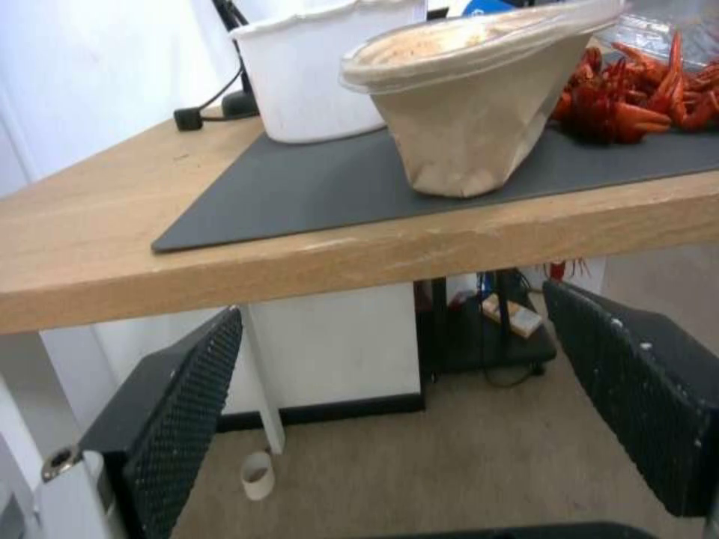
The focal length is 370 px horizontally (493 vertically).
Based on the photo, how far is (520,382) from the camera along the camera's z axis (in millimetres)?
1100

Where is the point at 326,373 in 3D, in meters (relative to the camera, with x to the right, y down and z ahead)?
(-0.093, 0.224, 1.073)

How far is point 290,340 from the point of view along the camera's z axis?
103.8cm

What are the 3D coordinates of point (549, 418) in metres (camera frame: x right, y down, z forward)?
(0.528, 0.302, 0.998)

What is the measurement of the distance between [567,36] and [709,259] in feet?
5.728

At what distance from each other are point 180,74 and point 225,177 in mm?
580

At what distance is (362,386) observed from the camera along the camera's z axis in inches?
42.68

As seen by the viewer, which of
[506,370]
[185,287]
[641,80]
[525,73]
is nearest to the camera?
[525,73]

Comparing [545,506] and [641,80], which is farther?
[545,506]

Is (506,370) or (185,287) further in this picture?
(506,370)

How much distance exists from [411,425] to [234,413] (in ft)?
1.794

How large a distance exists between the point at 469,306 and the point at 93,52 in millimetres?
1177

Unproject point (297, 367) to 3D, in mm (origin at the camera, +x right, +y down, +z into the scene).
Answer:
(-179, 211, 1070)

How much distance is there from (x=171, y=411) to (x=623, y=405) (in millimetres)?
105

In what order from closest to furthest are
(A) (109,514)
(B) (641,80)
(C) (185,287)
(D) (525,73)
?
(A) (109,514)
(D) (525,73)
(C) (185,287)
(B) (641,80)

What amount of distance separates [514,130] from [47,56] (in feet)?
3.299

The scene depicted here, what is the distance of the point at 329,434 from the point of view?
107.0 centimetres

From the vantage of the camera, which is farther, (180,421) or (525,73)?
(525,73)

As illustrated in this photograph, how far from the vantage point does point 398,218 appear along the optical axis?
20.9 centimetres

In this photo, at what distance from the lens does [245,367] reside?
3.533ft

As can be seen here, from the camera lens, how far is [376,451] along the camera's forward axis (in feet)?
3.288

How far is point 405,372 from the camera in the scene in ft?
3.483

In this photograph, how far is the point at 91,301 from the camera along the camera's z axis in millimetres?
220
